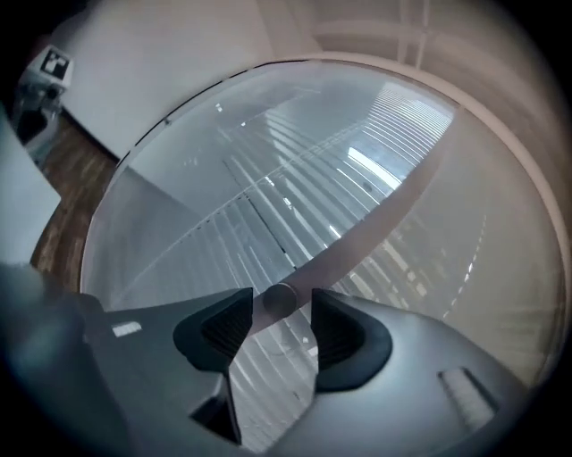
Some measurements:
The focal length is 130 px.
Is the small round knob at (280, 299) further away from the camera than pixel (223, 341)?
Answer: Yes
Which is further into the scene, pixel (196, 307) or pixel (269, 319)?
Answer: Pixel (269, 319)
From where this photo was taken, how far away is pixel (405, 207)?
Answer: ~5.1 inches
What's the depth of pixel (247, 303) in this frame?
Answer: ~3.4 inches
